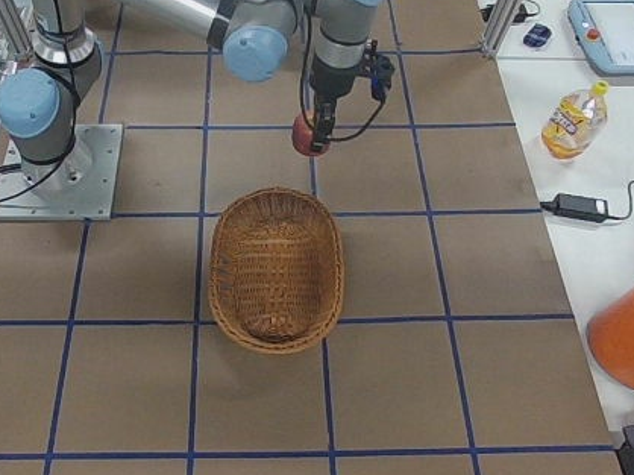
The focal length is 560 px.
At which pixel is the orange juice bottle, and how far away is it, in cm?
(578, 117), 125.6 cm
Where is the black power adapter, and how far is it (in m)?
(569, 205), 1.258 m
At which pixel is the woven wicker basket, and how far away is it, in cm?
(278, 255), 110.9 cm
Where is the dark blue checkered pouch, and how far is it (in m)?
(536, 37), 1.524 m
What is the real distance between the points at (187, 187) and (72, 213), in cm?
24.8
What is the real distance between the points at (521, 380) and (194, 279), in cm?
62.7
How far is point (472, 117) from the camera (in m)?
1.303
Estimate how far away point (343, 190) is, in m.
1.213
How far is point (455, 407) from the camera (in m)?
0.977
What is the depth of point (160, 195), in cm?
120.6
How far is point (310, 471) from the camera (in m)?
0.929
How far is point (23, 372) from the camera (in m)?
1.013
